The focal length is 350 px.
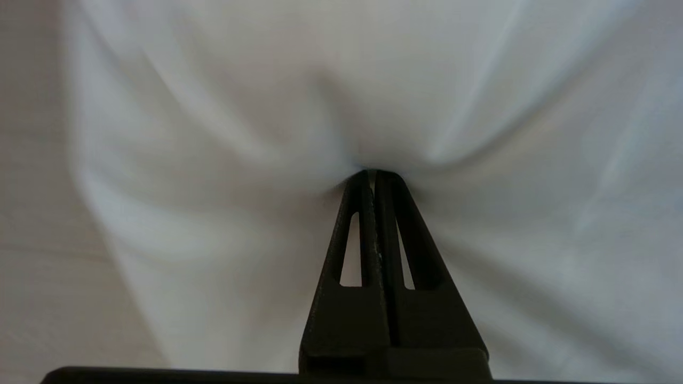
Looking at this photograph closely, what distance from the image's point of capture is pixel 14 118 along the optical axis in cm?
60.9

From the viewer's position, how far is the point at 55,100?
61.5 cm
